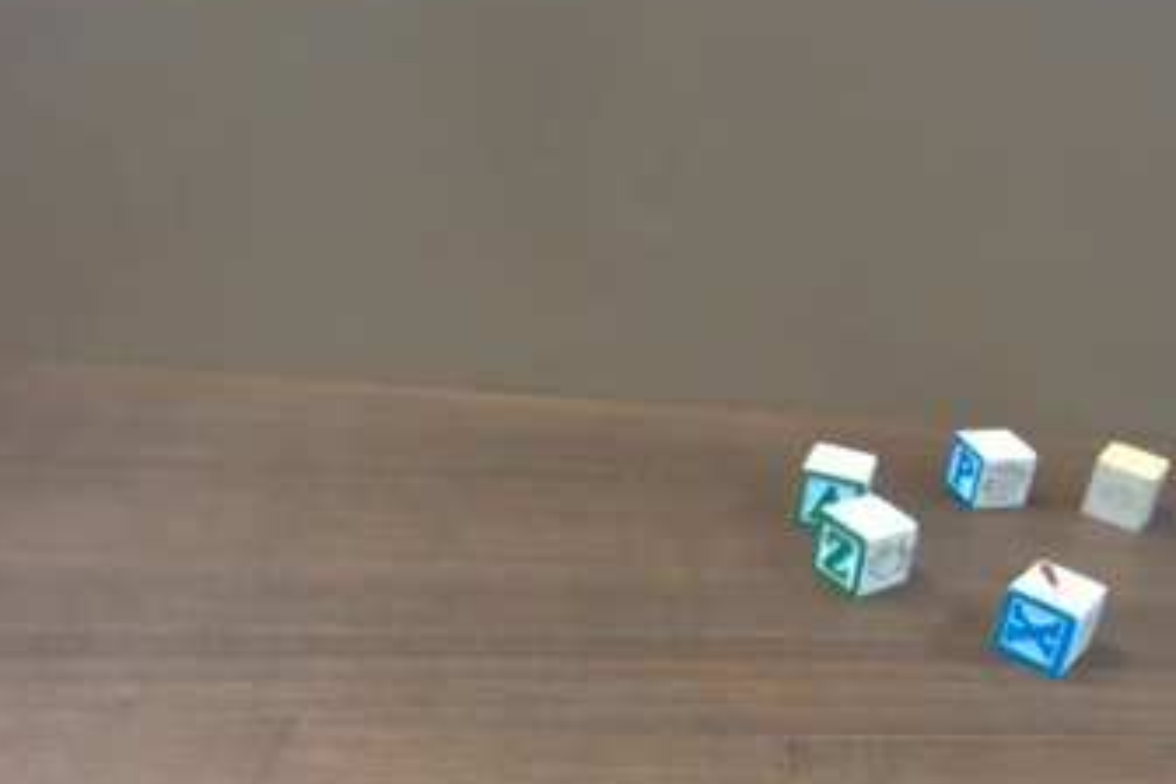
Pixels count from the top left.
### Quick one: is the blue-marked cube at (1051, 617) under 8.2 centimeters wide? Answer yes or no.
Yes

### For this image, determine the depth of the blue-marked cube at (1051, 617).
About 432 millimeters from the camera.

